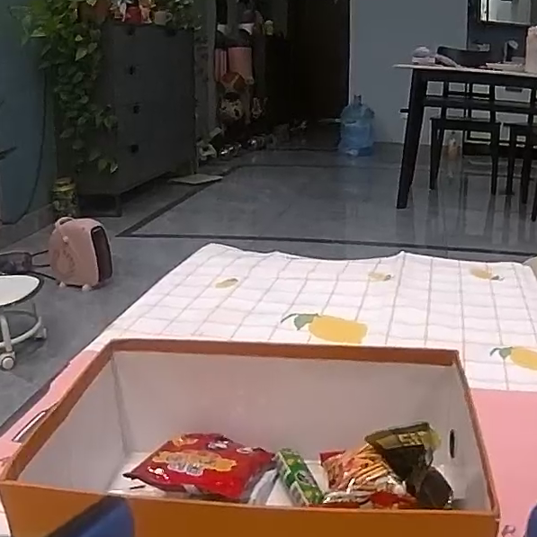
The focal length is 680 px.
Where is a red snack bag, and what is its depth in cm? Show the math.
Position in the image: (199, 466)
Endpoints: (147, 456), (262, 473)
Apparent span = √((262 − 147)² + (473 − 456)²) = 116 px
Physical span ≈ 9.0 cm
Distance = focal length × physical span / apparent span = 680 × 9.0 / 116 = 52.8 cm
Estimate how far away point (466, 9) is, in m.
4.623
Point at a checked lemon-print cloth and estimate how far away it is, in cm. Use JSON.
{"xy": [343, 299], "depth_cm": 97.3}
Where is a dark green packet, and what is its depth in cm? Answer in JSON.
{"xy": [415, 452], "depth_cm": 49.2}
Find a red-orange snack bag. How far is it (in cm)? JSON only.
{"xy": [365, 475], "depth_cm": 49.4}
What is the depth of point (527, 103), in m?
3.621
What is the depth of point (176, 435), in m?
0.583
